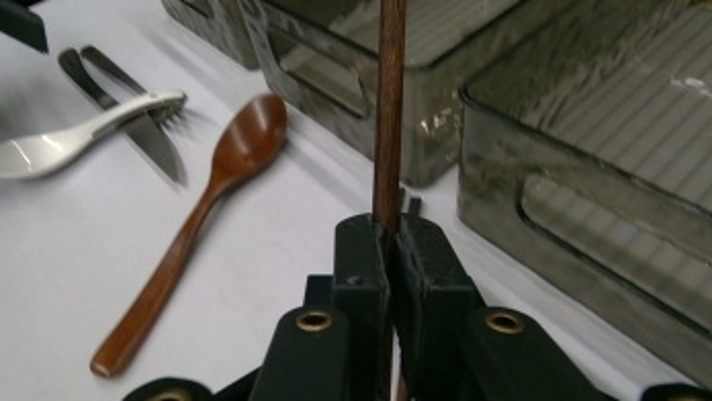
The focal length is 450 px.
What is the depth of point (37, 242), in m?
0.26
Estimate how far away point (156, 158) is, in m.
0.28
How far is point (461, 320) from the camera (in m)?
0.07
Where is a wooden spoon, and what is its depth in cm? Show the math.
Pixel: (254, 136)
Edges: (90, 369), (281, 99)
Span in pixels = sqrt((281 - 90)**2 + (369 - 99)**2) = 331 px
Physical span ~ 17.6 cm
Depth = focal length * physical span / span in pixels = 450 * 17.6 / 331 = 23.9 cm
